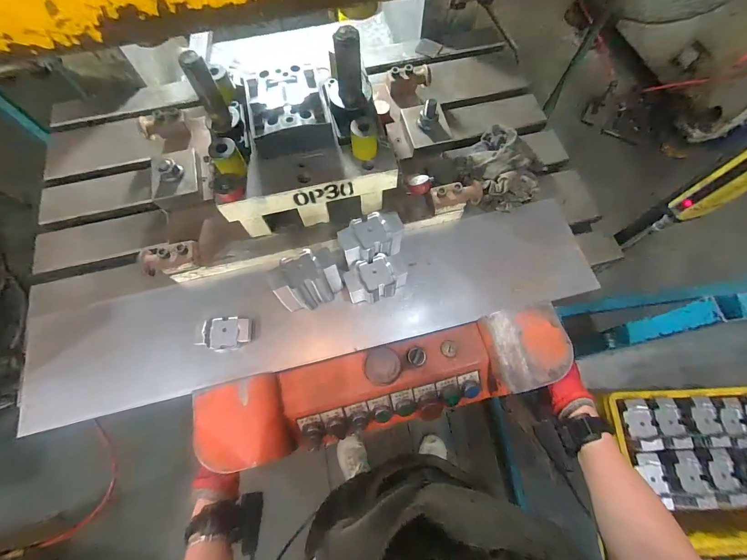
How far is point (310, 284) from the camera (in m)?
0.514
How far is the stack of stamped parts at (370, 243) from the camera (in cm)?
56.6
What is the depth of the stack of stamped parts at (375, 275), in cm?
57.4
